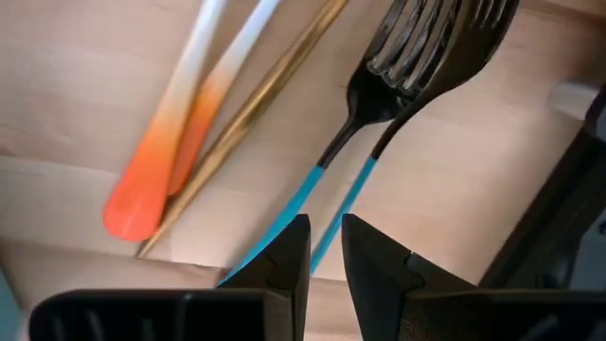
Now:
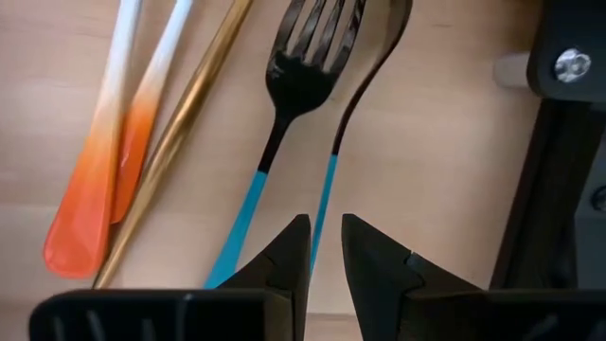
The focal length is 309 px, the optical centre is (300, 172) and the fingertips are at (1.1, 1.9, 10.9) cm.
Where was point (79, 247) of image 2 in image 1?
[134, 216]
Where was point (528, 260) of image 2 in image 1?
[528, 261]
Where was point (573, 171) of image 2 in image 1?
[593, 200]
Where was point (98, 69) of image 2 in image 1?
[172, 49]
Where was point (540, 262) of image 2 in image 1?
[538, 264]
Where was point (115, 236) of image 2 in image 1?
[169, 206]
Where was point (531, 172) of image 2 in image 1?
[551, 190]
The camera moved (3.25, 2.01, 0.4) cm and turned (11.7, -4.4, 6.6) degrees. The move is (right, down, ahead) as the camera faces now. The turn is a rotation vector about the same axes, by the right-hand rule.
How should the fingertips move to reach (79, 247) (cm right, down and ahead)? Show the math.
Match in image 1: (134, 216)
Lens distortion: small
Corrected for the turn = (134, 216) rotated by (-11.7, 4.4, -6.6) degrees = (165, 298)
Parallax in x = 165 - 79 = 86 px
Pixels from centre = 165 - 300 = -135 px
Depth = (focal length * move right - pixels from centre * move ahead) / parallax = (309 * 3.25 - (-135) * 0.4) / 86 = (1004.25 - (-54)) / 86 = 1058.25 / 86 = 12.3 cm
Right of the camera: about -9.0 cm
Down from the camera: about 3.0 cm
From the fingertips = (right, down, depth) - fingertips = (-9.0, 3.0, 12.3) - (1.1, 1.9, 10.9) = (-10.1, 1.1, 1.4) cm
Between the fingers? no
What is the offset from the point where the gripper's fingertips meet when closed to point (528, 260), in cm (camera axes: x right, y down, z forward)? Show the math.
Match in image 1: (528, 261)
Lens distortion: small
Corrected for the turn = (528, 261) rotated by (-11.7, 4.4, -6.6) degrees = (602, 310)
Parallax in x = 602 - 528 = 74 px
Pixels from centre = 602 - 300 = 302 px
Depth = (focal length * move right - pixels from centre * move ahead) / parallax = (309 * 3.25 - 302 * 0.4) / 74 = (1004.25 - 120.8) / 74 = 883.45 / 74 = 11.9 cm
Right of the camera = (x - centre x) * depth / focal length = (528 - 300) * 11.9 / 309 = 8.8 cm
Down from the camera = (y - centre y) * depth / focal length = (260 - 172) * 11.9 / 309 = 3.4 cm
From the fingertips = (right, down, depth) - fingertips = (8.8, 3.4, 11.9) - (1.1, 1.9, 10.9) = (7.7, 1.5, 1.0) cm
Between the fingers? no
